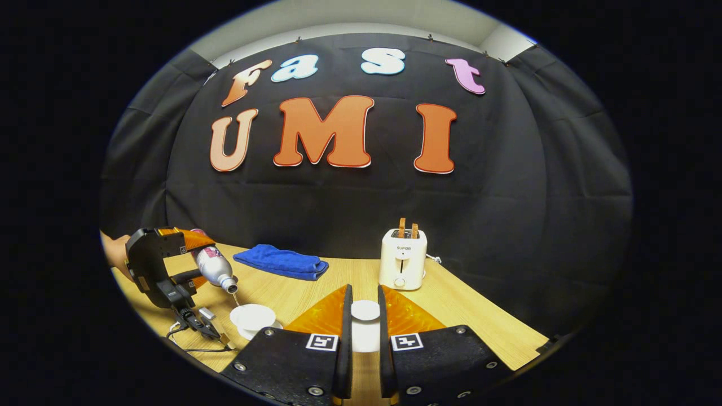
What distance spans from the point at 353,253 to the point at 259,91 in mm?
958

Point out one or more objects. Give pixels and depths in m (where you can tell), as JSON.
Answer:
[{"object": "cup", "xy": [252, 318]}, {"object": "toaster", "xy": [401, 259], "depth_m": 0.445}, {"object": "bottle", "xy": [214, 265]}, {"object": "teacup lid", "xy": [365, 310]}]

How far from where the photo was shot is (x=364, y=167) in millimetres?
625

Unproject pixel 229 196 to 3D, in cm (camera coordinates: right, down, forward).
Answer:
(-60.7, -5.7, 65.9)

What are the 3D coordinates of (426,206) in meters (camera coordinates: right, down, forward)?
(0.238, -0.006, 0.641)

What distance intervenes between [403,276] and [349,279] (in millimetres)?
184

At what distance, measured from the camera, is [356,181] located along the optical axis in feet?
2.099

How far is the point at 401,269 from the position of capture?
44.7 cm

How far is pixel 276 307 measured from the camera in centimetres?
33.7

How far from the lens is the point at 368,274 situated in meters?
0.577

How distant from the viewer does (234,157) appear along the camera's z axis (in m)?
0.627

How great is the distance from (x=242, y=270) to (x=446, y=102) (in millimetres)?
1037

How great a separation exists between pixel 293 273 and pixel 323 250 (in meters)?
0.206

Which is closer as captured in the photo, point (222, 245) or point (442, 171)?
point (442, 171)

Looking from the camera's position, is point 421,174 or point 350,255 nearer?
point 421,174

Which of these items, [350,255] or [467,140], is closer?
[467,140]

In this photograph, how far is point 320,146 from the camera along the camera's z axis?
0.615 m

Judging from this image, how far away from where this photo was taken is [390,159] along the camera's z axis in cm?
61.2
